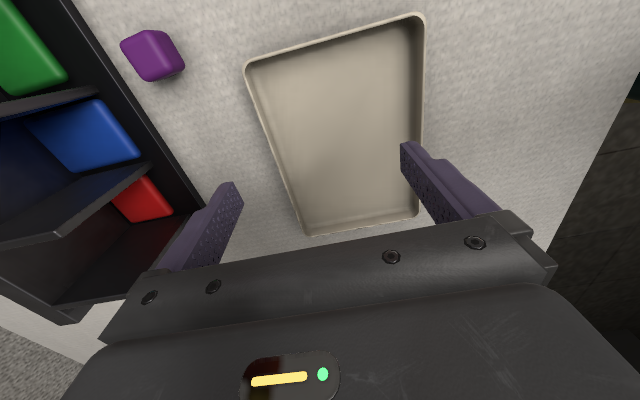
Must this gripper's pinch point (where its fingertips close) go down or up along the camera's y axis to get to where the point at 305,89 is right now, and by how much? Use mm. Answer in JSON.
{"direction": "up", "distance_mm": 95}

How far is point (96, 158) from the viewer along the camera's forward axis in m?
0.24

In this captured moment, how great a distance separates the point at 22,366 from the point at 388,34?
123.9cm

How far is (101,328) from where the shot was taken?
50.2cm

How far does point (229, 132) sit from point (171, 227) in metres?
0.14

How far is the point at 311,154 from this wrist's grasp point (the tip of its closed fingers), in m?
0.12

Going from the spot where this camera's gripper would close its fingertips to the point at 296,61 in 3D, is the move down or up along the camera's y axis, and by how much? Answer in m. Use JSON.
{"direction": "up", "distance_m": 0.114}

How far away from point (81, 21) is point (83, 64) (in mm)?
33

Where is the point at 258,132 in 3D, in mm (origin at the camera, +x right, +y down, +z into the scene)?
(-69, -76, 253)

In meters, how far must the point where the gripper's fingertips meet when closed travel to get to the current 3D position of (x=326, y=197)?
0.15

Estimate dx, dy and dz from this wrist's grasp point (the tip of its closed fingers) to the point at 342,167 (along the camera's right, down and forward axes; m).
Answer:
(0.030, -0.024, 0.125)

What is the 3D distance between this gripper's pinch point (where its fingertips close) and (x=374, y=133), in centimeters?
13.3

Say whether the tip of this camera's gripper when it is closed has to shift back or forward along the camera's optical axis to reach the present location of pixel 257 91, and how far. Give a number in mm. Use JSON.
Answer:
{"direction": "forward", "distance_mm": 71}

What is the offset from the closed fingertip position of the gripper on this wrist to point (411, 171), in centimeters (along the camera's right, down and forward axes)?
(5.4, 0.0, -2.6)

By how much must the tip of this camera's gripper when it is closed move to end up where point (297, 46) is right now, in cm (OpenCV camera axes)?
(-1.6, -11.2, 3.6)

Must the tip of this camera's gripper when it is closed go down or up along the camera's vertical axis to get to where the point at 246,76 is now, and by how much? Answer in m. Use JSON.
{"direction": "up", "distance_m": 0.095}

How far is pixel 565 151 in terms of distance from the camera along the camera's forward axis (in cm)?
27.4

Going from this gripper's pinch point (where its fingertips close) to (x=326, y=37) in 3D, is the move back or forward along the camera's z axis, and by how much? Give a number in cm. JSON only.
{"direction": "forward", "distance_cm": 3.3}

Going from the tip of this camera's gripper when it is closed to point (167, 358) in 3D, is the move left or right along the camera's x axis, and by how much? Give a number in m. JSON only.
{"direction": "left", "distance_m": 0.031}

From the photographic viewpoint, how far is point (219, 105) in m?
0.24
